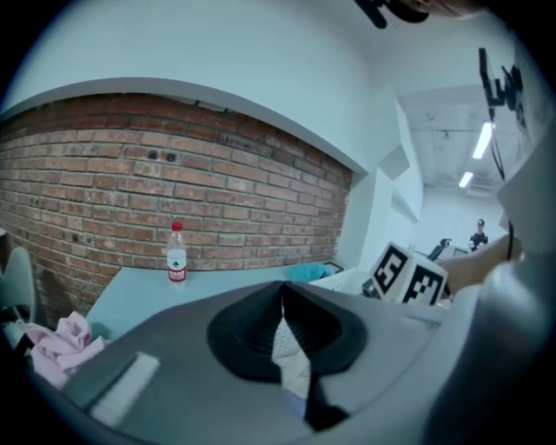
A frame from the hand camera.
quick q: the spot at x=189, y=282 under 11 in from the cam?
No
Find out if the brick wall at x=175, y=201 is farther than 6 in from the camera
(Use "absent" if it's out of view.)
Yes
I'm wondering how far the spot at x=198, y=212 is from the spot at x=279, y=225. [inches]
14.6 in
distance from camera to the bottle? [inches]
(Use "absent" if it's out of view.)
13.1 in
